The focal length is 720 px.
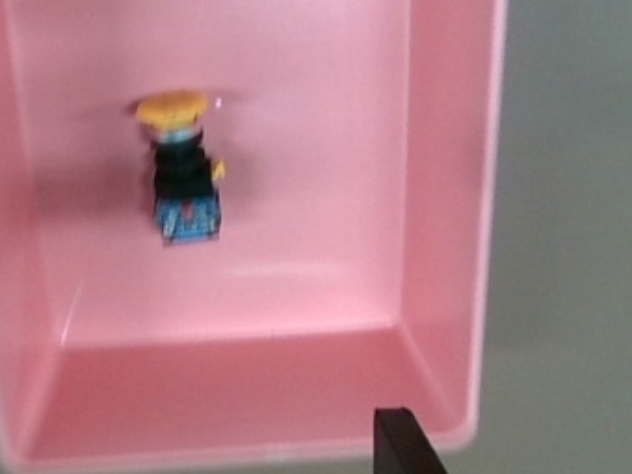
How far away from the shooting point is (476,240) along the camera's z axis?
339 mm

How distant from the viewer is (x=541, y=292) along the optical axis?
47.8 centimetres

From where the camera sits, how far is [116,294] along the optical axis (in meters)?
0.434

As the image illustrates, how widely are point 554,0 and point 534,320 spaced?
0.199m

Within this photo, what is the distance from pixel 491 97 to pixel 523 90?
125 mm

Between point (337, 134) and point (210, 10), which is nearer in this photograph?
point (210, 10)

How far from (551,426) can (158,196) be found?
1.026 feet

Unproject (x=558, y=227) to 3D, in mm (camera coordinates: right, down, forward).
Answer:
(144, -7, 460)

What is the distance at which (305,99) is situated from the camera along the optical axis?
401 mm

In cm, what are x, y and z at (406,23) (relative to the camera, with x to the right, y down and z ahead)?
(4.8, -11.4, 38.5)

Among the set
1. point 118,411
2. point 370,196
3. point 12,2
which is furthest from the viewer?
point 370,196

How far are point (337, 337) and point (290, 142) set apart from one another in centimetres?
12.8

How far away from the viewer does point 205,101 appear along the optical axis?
388mm

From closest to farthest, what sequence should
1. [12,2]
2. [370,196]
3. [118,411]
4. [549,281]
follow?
[12,2] → [118,411] → [370,196] → [549,281]

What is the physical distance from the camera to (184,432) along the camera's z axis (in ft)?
1.267

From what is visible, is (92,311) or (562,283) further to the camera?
(562,283)

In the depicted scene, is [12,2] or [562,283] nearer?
[12,2]

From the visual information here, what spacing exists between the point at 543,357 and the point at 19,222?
34.0 centimetres

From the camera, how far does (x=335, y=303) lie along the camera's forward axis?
1.503 feet

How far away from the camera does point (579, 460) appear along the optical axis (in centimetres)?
53.9

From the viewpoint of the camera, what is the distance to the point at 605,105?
1.413ft

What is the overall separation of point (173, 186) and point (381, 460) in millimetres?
264

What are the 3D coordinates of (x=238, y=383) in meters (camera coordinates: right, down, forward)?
(-0.045, 0.083, 0.419)
